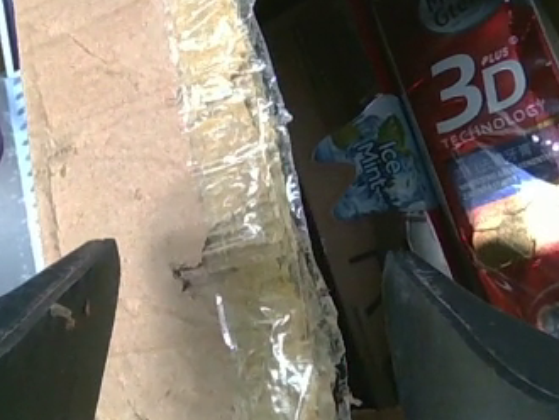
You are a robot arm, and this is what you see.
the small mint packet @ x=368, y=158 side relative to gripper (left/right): right
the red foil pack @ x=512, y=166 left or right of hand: right
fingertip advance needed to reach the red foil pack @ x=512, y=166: 7.5 centimeters
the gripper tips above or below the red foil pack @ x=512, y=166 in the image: below
